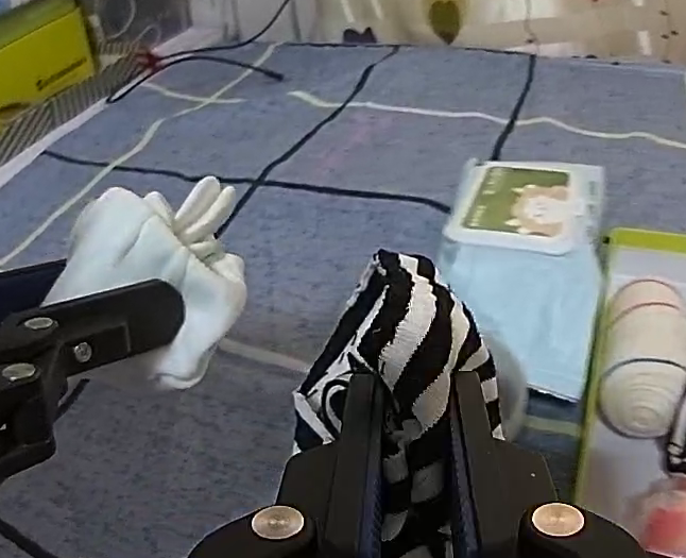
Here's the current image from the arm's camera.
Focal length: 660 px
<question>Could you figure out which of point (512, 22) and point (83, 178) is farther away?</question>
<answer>Point (512, 22), by depth.</answer>
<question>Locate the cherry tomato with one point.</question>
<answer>This photo doesn't show any cherry tomato.</answer>
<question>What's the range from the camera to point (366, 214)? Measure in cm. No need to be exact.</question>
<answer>45 centimeters.</answer>
